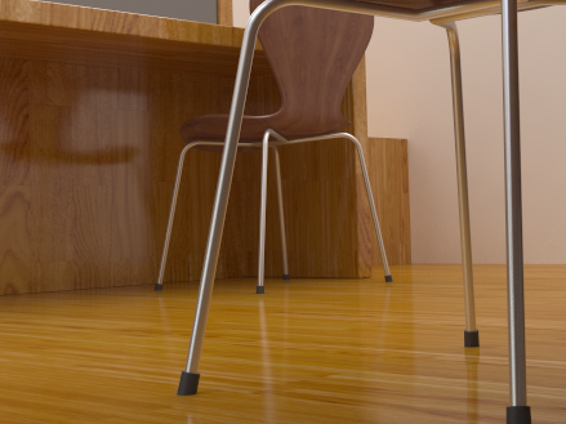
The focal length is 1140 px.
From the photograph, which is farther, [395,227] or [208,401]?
[395,227]

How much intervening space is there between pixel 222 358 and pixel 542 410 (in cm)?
50

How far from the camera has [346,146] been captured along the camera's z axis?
2.94 meters

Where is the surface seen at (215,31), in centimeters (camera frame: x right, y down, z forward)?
(-15, -41, 262)

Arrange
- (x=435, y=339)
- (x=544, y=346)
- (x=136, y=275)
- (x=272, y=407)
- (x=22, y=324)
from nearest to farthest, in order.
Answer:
1. (x=272, y=407)
2. (x=544, y=346)
3. (x=435, y=339)
4. (x=22, y=324)
5. (x=136, y=275)

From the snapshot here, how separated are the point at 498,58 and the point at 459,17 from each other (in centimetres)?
251

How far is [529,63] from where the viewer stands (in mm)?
3429

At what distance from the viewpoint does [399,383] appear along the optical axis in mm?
1043

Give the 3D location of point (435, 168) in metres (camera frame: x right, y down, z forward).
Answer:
(0.50, -0.14, 3.71)

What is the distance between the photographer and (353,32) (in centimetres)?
268

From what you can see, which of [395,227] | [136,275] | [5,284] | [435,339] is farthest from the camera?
[395,227]

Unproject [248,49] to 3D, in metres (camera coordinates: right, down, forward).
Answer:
(-0.03, -0.15, 1.05)

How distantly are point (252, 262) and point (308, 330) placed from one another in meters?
1.64

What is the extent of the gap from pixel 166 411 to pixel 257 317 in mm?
894

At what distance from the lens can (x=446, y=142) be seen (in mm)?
3674

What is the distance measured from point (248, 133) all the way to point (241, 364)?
56.0 inches

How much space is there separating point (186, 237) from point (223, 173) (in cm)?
209

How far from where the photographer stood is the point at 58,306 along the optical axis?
7.54 ft

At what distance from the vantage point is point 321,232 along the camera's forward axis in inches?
119

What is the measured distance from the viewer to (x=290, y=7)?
2535 mm

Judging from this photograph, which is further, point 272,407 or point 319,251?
point 319,251

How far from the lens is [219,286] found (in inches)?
110

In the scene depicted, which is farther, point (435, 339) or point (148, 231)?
point (148, 231)
